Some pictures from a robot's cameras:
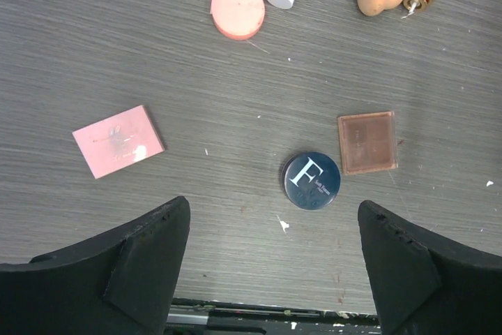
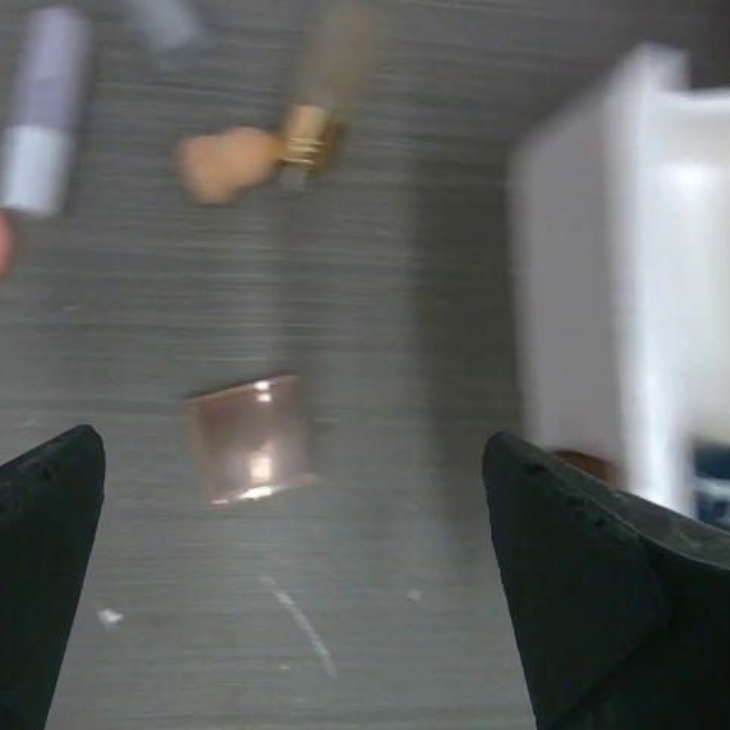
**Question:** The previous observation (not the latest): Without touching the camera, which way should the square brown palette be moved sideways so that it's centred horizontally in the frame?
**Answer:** Left

